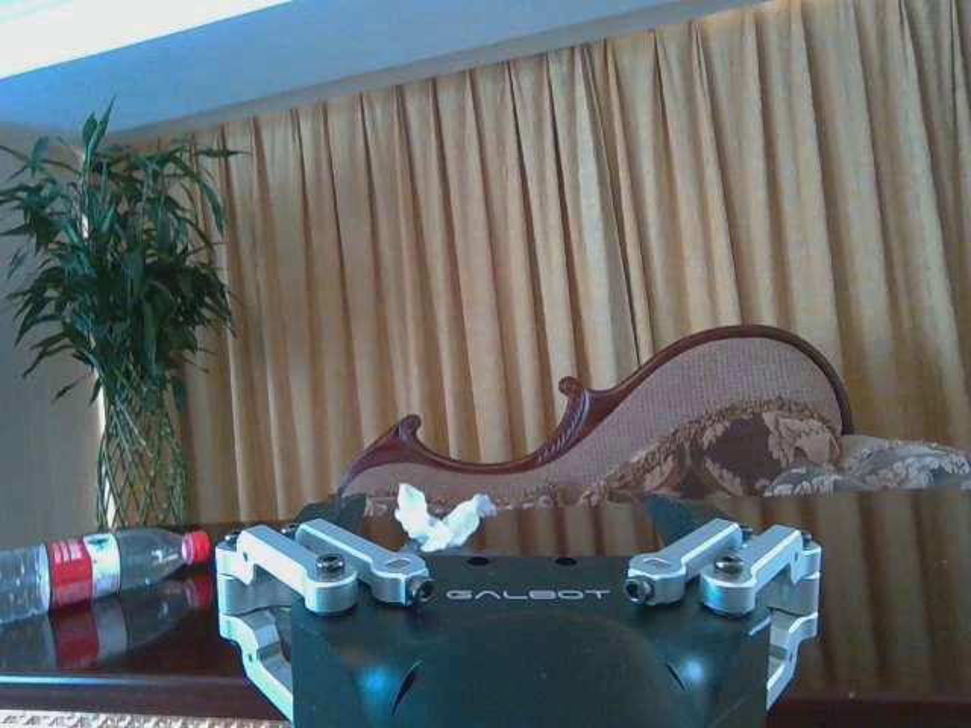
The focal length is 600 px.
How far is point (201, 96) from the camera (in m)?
2.50
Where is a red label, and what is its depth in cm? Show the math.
Position in the image: (69, 557)
Endpoints: (68, 539), (72, 602)
Apparent size = sqrt((72 - 68)^2 + (602 - 539)^2) = 63 px
Physical size: about 5.9 cm
Distance = focal length * physical size / apparent size = 600 * 5.9 / 63 = 56.2 cm
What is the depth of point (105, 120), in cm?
203.4
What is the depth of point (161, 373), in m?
2.16
